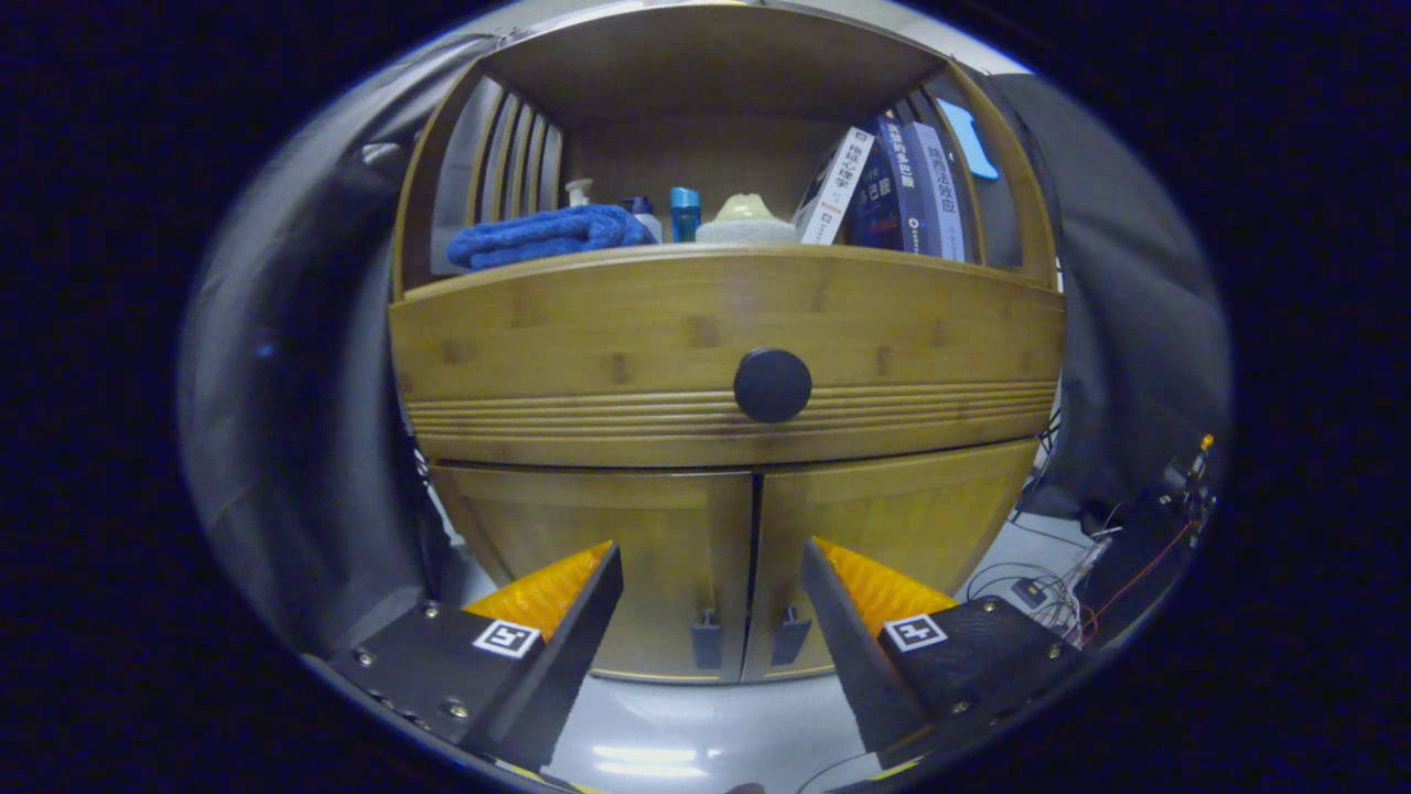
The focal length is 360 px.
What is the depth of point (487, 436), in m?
0.221
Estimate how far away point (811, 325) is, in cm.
20.1
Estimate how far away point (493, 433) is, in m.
0.220
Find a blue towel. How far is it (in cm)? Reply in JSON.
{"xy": [590, 227], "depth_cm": 23.5}
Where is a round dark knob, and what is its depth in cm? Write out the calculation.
Location: (772, 376)
Opposite edges: (734, 379), (810, 392)
Apparent size = √((810 − 734)² + (392 − 379)²) = 77 px
Actual size ≈ 3.9 cm
Depth = focal length × actual size ÷ apparent size = 360 × 3.9 ÷ 77 = 18.2 cm
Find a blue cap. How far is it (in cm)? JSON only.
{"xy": [684, 196], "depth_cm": 40.0}
